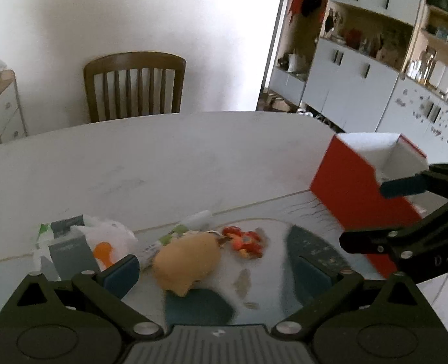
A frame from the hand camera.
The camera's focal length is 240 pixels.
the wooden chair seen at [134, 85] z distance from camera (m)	1.03
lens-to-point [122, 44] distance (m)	0.88
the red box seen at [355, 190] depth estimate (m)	0.32
